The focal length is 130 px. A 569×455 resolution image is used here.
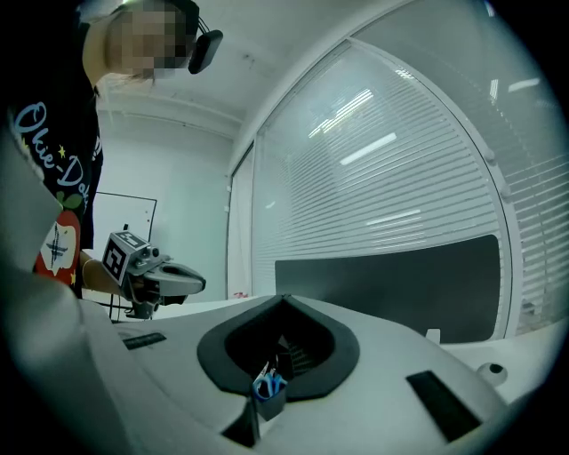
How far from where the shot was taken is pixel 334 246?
481 mm

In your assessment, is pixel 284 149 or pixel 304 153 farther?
pixel 284 149

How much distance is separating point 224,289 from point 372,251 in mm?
1793

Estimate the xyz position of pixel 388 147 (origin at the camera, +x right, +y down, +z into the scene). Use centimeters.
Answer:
(33.6, -25.9, 33.2)

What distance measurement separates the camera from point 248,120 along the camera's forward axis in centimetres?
165.5

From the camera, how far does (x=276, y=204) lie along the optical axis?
0.831 m

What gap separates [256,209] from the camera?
104.4 centimetres

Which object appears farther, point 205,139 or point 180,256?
point 205,139

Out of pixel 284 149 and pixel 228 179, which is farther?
pixel 228 179

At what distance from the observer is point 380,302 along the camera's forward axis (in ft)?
0.924

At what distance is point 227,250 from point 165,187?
1242 mm

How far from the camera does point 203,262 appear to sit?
1.536m

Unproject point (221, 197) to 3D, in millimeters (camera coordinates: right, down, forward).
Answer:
(-930, -431, 1849)

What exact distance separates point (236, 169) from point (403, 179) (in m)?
2.030

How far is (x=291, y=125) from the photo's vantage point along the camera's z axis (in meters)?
0.817

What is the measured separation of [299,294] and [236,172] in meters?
1.926

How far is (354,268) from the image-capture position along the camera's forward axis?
0.356 meters

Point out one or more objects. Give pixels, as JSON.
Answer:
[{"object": "blue scissors", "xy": [269, 384]}]
